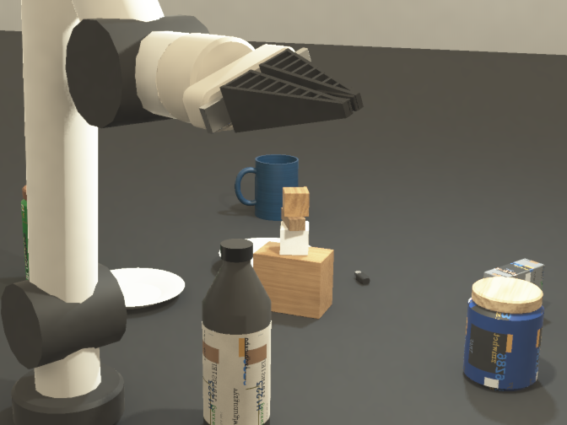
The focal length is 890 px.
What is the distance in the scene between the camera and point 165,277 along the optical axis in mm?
1224

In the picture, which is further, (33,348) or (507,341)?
(507,341)

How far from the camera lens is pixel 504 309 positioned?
3.011 feet

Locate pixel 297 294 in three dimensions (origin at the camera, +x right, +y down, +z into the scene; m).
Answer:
(0.018, 0.104, 1.125)

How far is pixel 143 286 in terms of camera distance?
1.215 m

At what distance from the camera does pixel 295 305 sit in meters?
1.131

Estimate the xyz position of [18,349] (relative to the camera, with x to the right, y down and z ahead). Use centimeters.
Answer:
(-25.0, 13.0, 84.2)

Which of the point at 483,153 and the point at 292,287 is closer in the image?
the point at 292,287

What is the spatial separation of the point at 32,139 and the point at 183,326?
395mm

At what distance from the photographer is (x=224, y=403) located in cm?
82.6

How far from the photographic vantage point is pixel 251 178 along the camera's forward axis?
1811mm

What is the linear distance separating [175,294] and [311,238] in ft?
1.132

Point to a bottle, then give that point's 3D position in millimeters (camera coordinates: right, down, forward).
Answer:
(236, 341), at (-43, 118, 807)

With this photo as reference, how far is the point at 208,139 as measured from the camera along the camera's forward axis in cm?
217.1

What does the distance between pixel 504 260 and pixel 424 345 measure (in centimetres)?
34.8

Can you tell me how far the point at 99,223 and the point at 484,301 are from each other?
0.775 m

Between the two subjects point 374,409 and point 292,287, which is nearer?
point 374,409

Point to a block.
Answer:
(295, 201)

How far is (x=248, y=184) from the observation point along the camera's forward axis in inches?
69.48
